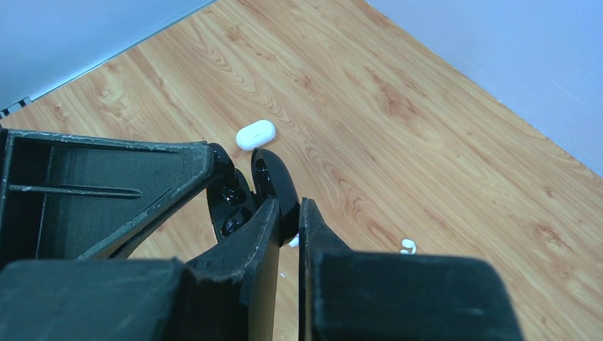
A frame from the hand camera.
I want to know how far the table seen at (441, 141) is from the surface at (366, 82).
17.1 cm
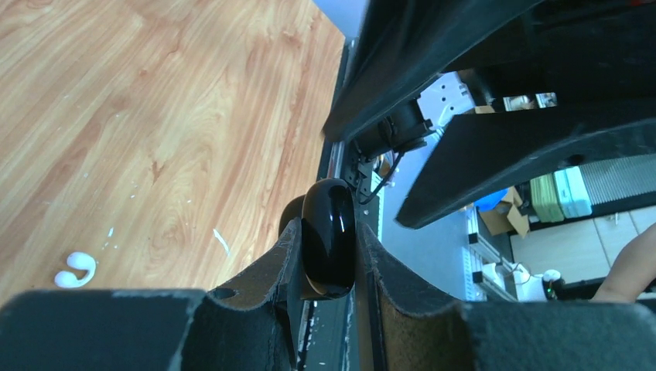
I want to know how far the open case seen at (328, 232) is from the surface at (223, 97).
35.3 cm
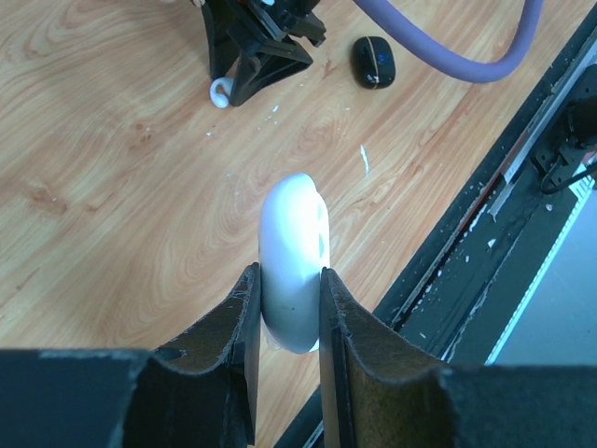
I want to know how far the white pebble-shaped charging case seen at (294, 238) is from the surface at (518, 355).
46.6 cm
